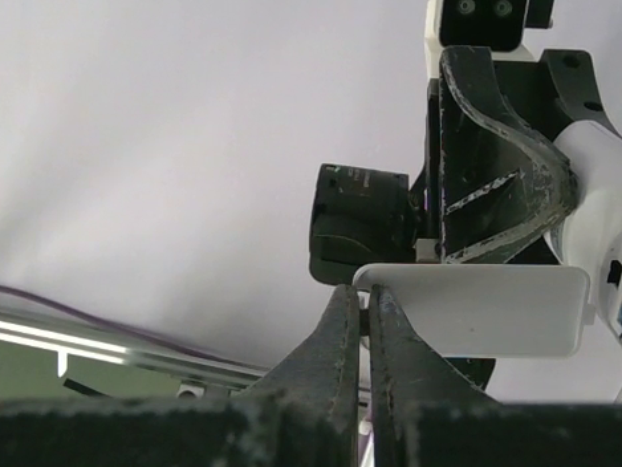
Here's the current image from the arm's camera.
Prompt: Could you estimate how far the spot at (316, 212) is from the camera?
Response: 0.318 m.

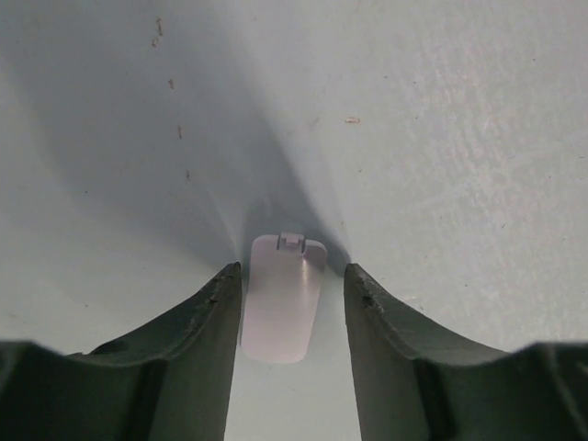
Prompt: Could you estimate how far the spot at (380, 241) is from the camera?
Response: 0.145 m.

